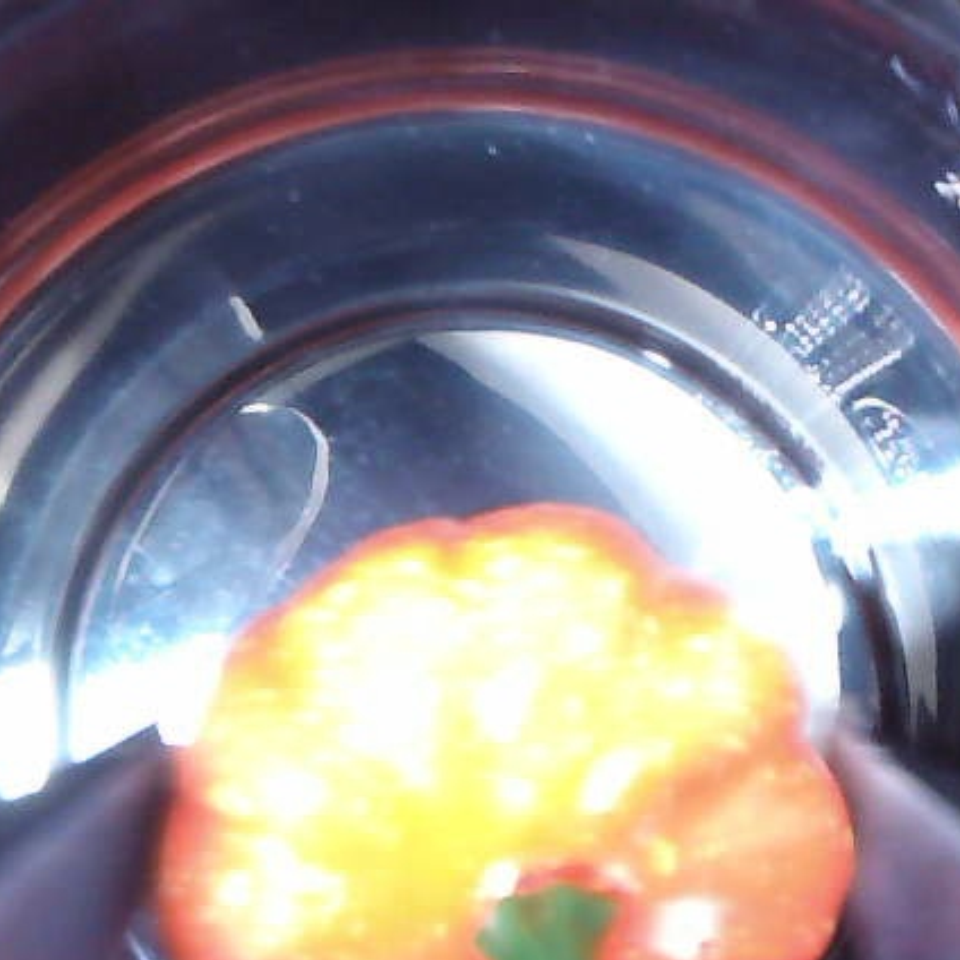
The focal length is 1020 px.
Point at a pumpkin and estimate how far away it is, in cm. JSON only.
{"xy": [508, 838], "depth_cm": 9.3}
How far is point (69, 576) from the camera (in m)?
0.17
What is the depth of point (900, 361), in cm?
15.4
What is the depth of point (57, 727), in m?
0.17
